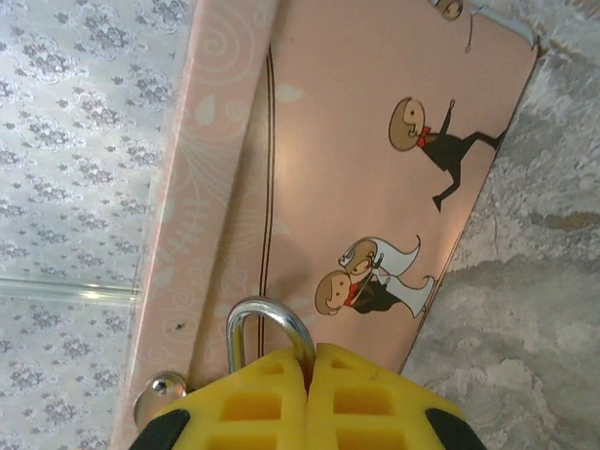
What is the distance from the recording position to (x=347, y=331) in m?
0.11

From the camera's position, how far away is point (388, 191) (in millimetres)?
99

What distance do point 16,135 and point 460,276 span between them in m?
0.65

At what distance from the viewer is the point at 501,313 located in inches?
3.84

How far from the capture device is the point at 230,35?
0.07 meters

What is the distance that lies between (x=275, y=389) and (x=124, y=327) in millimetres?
835

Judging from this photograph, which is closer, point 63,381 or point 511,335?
point 511,335

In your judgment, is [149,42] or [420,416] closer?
[420,416]

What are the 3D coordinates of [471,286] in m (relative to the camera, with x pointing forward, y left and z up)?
(0.107, -0.049, -0.018)

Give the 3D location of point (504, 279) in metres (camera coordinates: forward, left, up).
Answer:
(0.098, -0.053, -0.014)

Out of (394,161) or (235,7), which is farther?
(394,161)

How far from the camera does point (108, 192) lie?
643 mm

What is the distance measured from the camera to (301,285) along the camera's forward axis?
10.0cm

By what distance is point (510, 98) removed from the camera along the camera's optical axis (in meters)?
0.10

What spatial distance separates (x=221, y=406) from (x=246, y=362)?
0.112ft

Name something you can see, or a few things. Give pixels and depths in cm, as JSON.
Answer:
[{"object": "silver stud", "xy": [161, 387], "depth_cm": 9.6}]

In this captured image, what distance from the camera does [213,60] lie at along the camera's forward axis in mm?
73

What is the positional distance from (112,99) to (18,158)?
18.5cm
